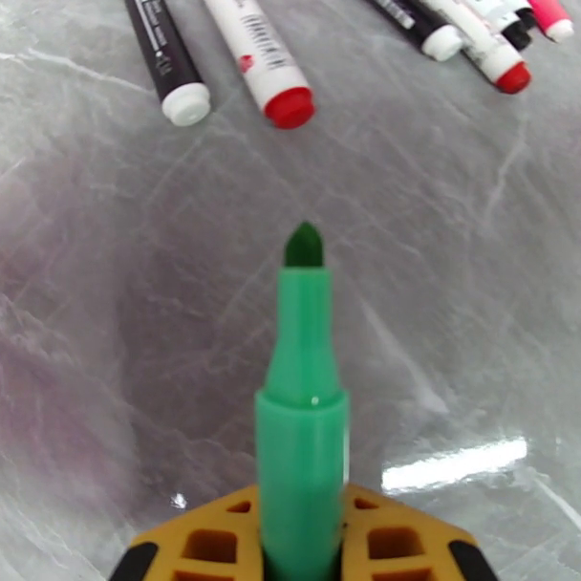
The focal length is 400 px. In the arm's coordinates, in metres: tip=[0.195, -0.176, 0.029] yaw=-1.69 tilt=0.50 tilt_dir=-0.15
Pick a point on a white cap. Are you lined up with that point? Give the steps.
White cap: pixel (188, 103)
Spot straight below the gripper: (315, 497)
Error right in the image ≈ -0.037 m
Error up in the image ≈ 0.107 m
Image right, in the arm's axes = (cos(yaw), sin(yaw)) = (cos(-1.69), sin(-1.69)) = (-0.119, -0.993)
Image up, in the arm's axes = (-sin(yaw), cos(yaw)) = (0.993, -0.119)
Move = error right · image right + error up · image up = -0.037 · (-0.119, -0.993) + 0.107 · (0.993, -0.119) = (0.111, 0.024) m
New position = tip + move = (0.195, -0.176) + (0.111, 0.024) = (0.306, -0.152) m
Distance to move = √(0.111² + 0.024²) = 0.114 m
Lined up (within 0.02 m)? 0.114 ≥ 0.02, so no
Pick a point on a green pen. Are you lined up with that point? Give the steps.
Green pen: pixel (302, 402)
Spot straight below the gripper: (315, 497)
Error right in the image ≈ -0.004 m
Error up in the image ≈ 0.033 m
Image right, in the arm's axes = (cos(yaw), sin(yaw)) = (cos(-1.69), sin(-1.69)) = (-0.119, -0.993)
Image up, in the arm's axes = (-sin(yaw), cos(yaw)) = (0.993, -0.119)
Move = error right · image right + error up · image up = -0.004 · (-0.119, -0.993) + 0.033 · (0.993, -0.119) = (0.033, 0.000) m
New position = tip + move = (0.195, -0.176) + (0.033, 0.000) = (0.228, -0.176) m
Distance to move = √(0.033² + 0.000²) = 0.033 m
Lined up (within 0.02 m)? 0.033 ≥ 0.02, so no
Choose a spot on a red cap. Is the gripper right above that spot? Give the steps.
Red cap: pixel (291, 107)
Spot straight below the gripper: (315, 497)
Error right in the image ≈ -0.006 m
Error up in the image ≈ 0.104 m
Image right, in the arm's axes = (cos(yaw), sin(yaw)) = (cos(-1.69), sin(-1.69)) = (-0.119, -0.993)
Image up, in the arm's axes = (-sin(yaw), cos(yaw)) = (0.993, -0.119)
Move = error right · image right + error up · image up = -0.006 · (-0.119, -0.993) + 0.104 · (0.993, -0.119) = (0.104, -0.006) m
New position = tip + move = (0.195, -0.176) + (0.104, -0.006) = (0.299, -0.182) m
Distance to move = √(0.104² + (-0.006)²) = 0.104 m
Lined up (within 0.02 m)? 0.104 ≥ 0.02, so no
